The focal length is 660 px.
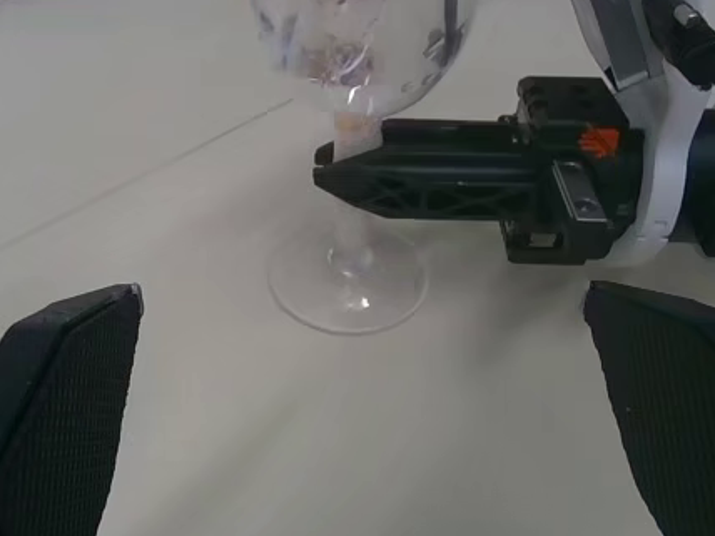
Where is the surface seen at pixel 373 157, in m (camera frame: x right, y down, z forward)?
(0.005, -0.037, 0.220)

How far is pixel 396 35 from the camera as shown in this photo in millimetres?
177

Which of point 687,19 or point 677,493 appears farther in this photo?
point 687,19

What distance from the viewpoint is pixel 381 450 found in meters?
0.224

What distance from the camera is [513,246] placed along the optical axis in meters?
0.237

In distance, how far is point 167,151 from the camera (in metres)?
0.340

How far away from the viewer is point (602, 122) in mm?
221

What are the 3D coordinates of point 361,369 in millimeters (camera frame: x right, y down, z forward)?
(1, 37, 247)

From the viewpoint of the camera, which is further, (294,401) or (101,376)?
(294,401)

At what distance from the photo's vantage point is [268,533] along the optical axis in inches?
7.91

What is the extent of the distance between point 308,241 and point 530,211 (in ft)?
0.348

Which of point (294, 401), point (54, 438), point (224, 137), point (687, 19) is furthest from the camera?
point (224, 137)

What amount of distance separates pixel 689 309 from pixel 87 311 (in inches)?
3.01

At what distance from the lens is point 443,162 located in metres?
0.219

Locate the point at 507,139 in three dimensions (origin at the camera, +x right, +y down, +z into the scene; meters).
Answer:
(0.051, -0.044, 0.229)

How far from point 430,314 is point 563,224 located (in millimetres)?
77

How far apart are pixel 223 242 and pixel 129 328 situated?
0.198 metres

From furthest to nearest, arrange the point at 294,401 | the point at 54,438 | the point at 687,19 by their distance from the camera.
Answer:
the point at 294,401 > the point at 687,19 > the point at 54,438

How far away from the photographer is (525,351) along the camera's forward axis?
256 mm

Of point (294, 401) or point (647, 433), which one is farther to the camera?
point (294, 401)

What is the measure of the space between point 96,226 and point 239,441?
5.22 inches

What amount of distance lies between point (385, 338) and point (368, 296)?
22 millimetres

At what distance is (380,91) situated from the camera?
7.37 inches
